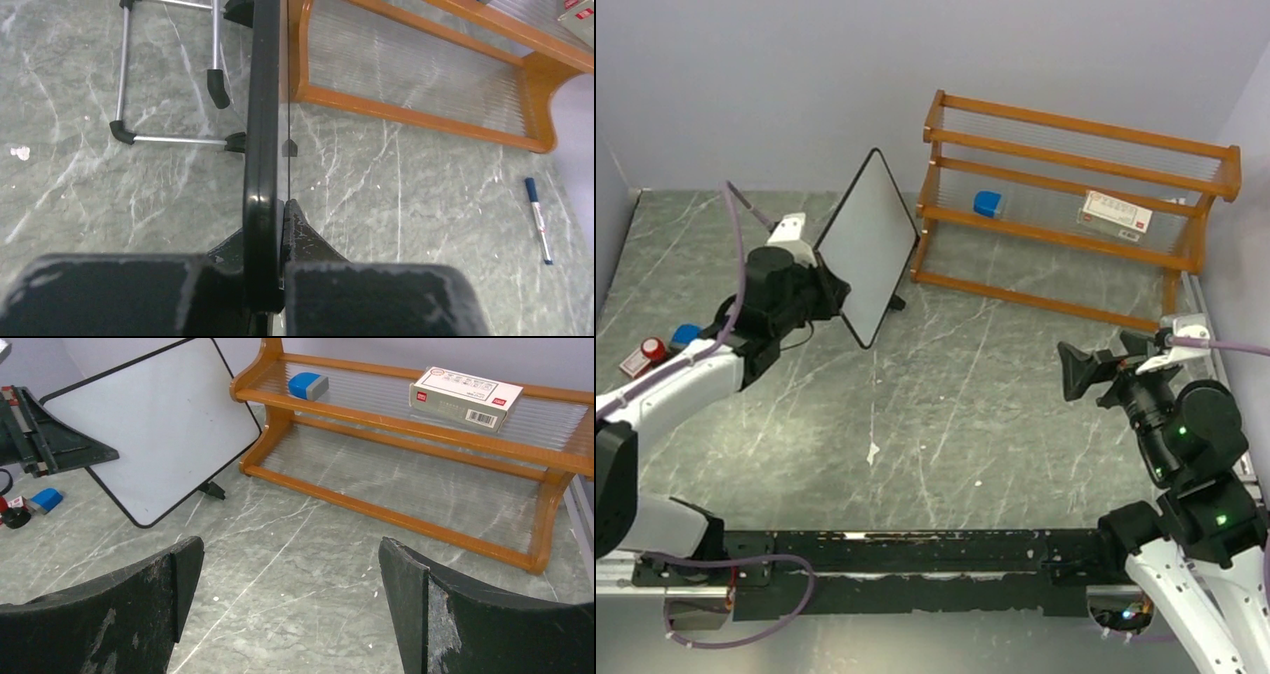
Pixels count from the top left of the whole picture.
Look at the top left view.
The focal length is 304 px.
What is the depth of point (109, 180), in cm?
25.9
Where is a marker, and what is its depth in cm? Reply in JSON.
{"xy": [538, 221], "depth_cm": 49.2}
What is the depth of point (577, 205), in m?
0.561
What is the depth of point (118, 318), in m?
0.031
